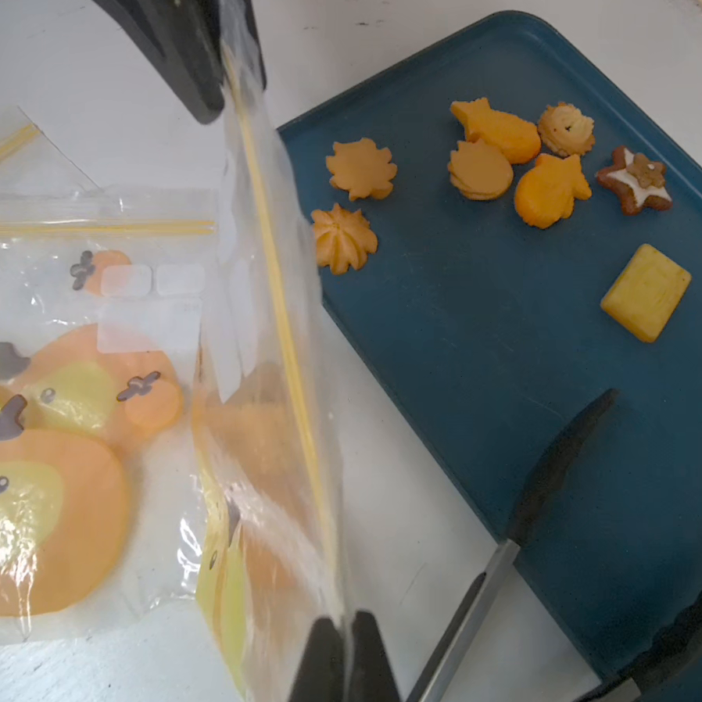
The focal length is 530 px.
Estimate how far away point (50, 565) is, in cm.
24.6
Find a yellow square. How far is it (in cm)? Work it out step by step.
Location: (643, 297)
Endpoints: (620, 274), (672, 311)
Span in pixels = √((672 - 620)² + (311 - 274)²) = 64 px
Physical span ≈ 3.6 cm
Depth = focal length × physical span / span in pixels = 530 × 3.6 / 64 = 29.8 cm
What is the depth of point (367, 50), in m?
0.39
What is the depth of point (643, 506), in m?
0.28
